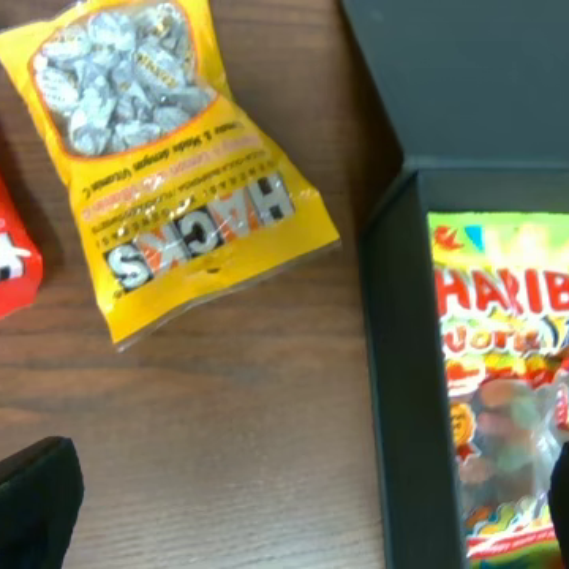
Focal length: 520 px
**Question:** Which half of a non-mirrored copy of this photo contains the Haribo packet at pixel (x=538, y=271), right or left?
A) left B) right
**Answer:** B)

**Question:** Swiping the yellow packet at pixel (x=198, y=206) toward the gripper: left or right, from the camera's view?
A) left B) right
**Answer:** B)

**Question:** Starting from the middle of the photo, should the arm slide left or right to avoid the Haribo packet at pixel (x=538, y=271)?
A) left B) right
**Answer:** A)

